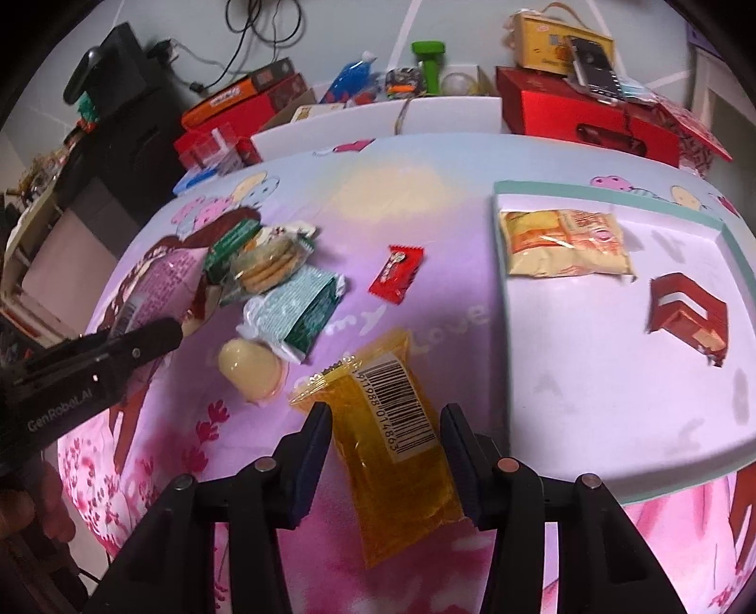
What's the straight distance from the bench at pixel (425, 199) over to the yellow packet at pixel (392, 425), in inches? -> Looks like 8.2 in.
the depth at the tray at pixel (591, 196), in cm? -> 18.0 cm from the camera.
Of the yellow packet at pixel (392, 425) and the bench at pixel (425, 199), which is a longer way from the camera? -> The bench lies farther out.
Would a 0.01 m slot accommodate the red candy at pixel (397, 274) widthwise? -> no
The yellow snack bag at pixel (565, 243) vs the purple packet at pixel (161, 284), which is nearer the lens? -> The closer one is the purple packet.
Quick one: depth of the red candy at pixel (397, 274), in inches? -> Approximately 7.5 in.
